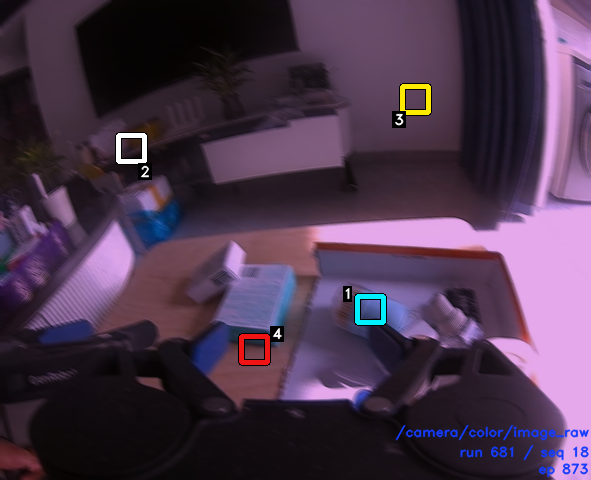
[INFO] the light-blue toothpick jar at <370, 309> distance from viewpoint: 23.5 cm.
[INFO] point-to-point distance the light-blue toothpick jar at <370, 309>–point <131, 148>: 162.1 cm.
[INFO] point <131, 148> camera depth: 128.9 cm.
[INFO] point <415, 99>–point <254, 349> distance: 147.3 cm.
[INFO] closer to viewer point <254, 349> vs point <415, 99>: Point <254, 349>.
